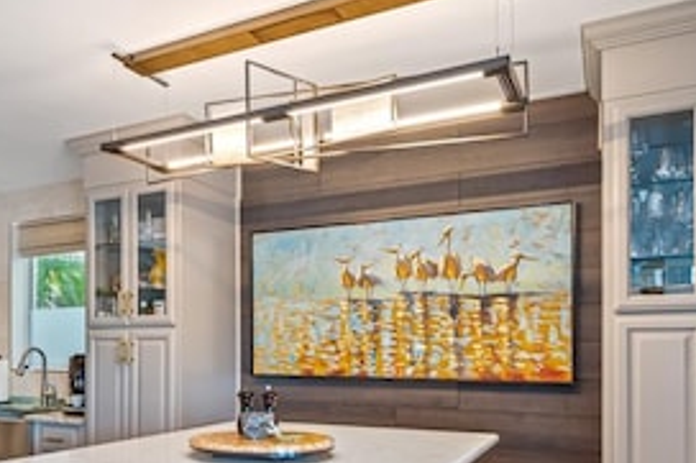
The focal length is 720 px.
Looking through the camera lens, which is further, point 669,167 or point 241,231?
point 241,231

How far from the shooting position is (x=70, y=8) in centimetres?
243

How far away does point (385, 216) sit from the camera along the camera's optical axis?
3.74 m

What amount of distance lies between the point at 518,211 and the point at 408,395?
990mm

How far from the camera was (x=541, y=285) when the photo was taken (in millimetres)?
3412

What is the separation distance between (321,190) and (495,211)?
89 centimetres

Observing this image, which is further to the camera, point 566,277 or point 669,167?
point 566,277

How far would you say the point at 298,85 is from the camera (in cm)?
328

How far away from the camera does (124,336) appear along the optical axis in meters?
3.65

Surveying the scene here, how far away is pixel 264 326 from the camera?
3892 mm

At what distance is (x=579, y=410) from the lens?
3308mm

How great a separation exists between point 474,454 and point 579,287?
1.29 m

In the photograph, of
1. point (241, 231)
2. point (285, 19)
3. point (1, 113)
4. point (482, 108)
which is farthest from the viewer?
point (241, 231)

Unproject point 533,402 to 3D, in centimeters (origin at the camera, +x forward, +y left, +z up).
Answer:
(337, -80, -78)

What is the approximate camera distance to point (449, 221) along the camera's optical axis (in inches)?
142

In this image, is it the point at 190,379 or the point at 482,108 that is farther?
the point at 190,379

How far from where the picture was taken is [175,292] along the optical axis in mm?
3575

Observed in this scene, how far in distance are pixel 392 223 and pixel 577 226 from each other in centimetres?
82

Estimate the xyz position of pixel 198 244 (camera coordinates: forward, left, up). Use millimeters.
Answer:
(3741, 794, -71)

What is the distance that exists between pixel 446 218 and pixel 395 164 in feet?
1.27

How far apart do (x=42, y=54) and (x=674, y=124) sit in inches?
90.9

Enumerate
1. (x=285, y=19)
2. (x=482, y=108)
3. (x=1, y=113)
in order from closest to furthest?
(x=482, y=108)
(x=285, y=19)
(x=1, y=113)

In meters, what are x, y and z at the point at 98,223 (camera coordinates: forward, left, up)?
(3.87, 1.38, 0.04)
